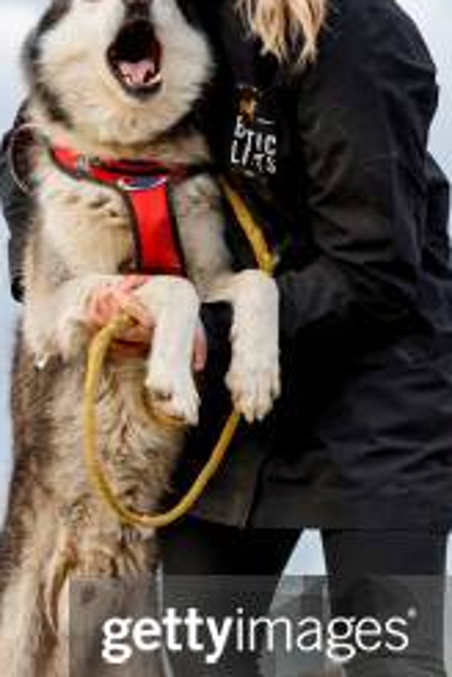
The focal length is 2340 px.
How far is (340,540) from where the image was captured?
4.99 meters

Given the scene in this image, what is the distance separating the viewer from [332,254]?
4.97m

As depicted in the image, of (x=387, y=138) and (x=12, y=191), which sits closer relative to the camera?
(x=387, y=138)

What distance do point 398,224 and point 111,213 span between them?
80cm

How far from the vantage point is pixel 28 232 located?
5.70 metres

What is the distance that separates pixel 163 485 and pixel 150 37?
102cm

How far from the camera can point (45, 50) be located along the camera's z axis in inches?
220

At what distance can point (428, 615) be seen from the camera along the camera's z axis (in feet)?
16.3

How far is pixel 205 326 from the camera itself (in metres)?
5.02

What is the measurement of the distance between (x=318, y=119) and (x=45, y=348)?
93cm

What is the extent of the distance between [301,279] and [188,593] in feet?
2.58

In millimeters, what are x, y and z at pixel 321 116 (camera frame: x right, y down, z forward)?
(198, -463, 4894)

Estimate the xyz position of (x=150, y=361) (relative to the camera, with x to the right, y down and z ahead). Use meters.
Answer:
(-0.16, 0.05, 5.01)

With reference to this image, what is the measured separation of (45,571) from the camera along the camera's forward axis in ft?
17.8

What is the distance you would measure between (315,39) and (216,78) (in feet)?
1.56

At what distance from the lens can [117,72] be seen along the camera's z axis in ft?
17.6

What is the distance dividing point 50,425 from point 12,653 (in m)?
0.53

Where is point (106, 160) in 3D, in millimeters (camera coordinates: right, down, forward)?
(-279, -414, 5446)

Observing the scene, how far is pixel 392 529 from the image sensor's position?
4932 mm
